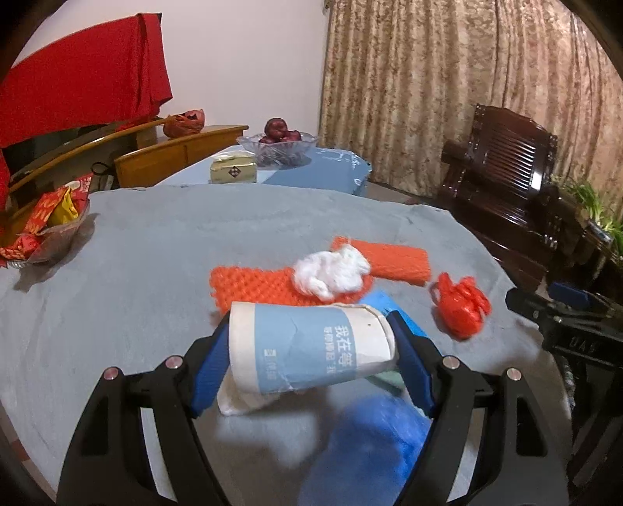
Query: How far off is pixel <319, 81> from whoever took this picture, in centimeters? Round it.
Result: 204
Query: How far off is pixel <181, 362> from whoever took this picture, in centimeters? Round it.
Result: 7
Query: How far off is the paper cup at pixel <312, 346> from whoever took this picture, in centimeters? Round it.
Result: 10
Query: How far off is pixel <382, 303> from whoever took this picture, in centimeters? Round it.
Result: 23
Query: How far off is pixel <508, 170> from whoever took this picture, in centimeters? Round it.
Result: 120
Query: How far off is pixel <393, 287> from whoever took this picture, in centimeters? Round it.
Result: 28
